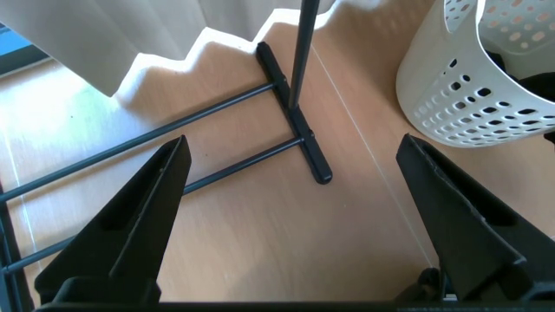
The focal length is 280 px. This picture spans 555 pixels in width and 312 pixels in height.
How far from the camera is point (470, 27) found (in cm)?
38.2

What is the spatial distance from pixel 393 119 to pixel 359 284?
400 millimetres

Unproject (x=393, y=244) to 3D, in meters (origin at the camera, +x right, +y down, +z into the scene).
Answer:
(0.268, 0.201, 0.632)

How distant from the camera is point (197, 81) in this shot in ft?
2.367

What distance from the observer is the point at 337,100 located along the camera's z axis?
715 millimetres

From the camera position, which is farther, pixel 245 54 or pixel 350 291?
pixel 245 54

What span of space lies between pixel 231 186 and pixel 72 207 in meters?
0.369

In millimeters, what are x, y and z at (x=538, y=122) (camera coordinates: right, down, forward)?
(420, -52, 445)

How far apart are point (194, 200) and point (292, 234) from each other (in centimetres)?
23.7

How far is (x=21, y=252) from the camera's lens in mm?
628

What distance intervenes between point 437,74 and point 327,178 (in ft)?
0.975

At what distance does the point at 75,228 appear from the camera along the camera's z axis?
2.101ft

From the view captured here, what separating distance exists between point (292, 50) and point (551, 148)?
0.688 meters

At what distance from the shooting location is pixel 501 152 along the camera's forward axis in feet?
2.254

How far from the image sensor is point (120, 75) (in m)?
0.663

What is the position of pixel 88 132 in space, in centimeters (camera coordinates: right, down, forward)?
(-45.4, -5.7, 68.9)

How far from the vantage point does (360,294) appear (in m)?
0.606

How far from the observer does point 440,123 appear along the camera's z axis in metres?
0.584

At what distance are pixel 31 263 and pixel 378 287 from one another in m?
0.759
